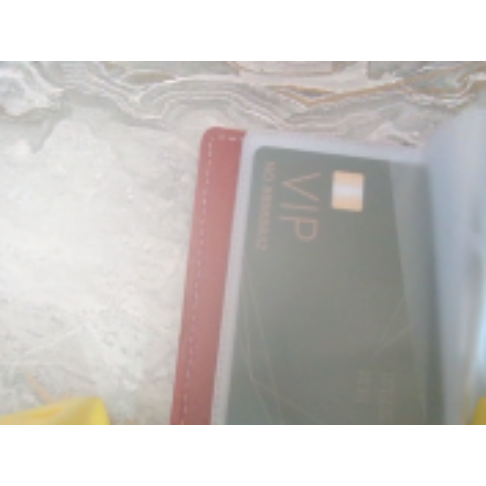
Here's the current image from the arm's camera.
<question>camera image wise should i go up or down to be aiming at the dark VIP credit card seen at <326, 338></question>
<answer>Camera frame says up.</answer>
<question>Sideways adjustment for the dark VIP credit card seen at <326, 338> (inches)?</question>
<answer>Something like 0.4 in to the right.</answer>
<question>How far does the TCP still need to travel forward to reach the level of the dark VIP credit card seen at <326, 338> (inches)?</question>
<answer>I'd say 0.3 in.</answer>
